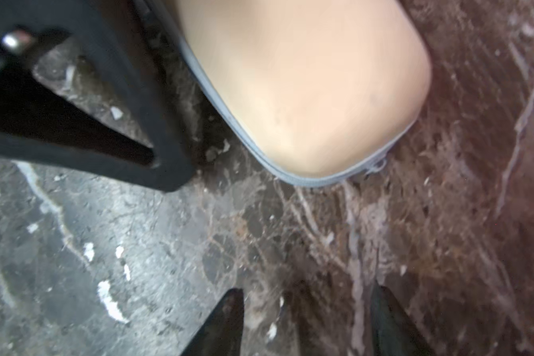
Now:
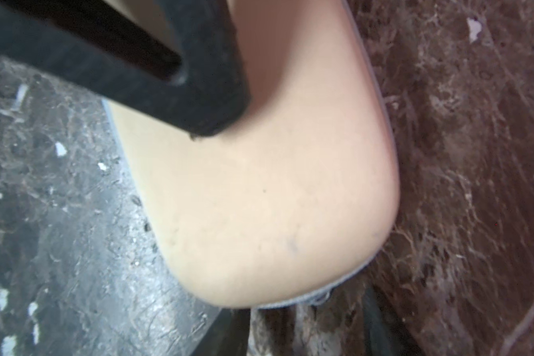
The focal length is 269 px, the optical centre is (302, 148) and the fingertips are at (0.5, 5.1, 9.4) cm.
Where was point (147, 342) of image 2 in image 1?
[228, 251]
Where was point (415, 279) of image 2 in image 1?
[429, 146]
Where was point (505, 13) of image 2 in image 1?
out of view
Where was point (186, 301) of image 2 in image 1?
[253, 209]
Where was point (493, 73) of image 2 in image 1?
out of view
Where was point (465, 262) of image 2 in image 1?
[462, 124]
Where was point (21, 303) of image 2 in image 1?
[108, 250]
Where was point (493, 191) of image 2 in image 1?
[470, 69]
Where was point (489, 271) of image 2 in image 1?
[480, 127]
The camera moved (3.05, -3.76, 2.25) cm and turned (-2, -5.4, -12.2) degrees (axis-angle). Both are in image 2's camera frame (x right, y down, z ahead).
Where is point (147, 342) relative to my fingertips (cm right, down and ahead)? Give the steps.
Same point in image 1: (228, 251)
Lens distortion: small
With the camera's turn undone = (228, 251) rotated by (2, 5.4, 12.2) degrees = (237, 223)
Disparity in y = 223 - 342 = -119 px
Pixels from centre = 223 - 148 = 75 px
Depth = (focal length * move down - pixels from centre * move ahead) / disparity = (269 * (-3.76) - 75 * 2.25) / (-119) = (-1011.44 - 168.75) / (-119) = -1180.19 / (-119) = 9.9 cm
Right of the camera ~ -5.7 cm
Down from the camera ~ 6.7 cm
From the fingertips = (right, down, depth) - fingertips = (-5.7, 6.7, 9.9) - (0.5, 5.1, 9.4) = (-6.2, 1.6, 0.5) cm
Would the fingertips close on that exact spot? no
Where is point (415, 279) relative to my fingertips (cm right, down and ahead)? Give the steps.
Same point in image 1: (429, 146)
Lens distortion: small, but non-square pixels can throw off triangulation
Depth ~ 10.4 cm
Right of the camera ~ 4.4 cm
Down from the camera ~ 4.7 cm
From the fingertips = (right, down, depth) - fingertips = (4.4, 4.7, 10.4) - (0.5, 5.1, 9.4) = (3.9, -0.4, 1.0) cm
Would the fingertips close on that exact spot? maybe
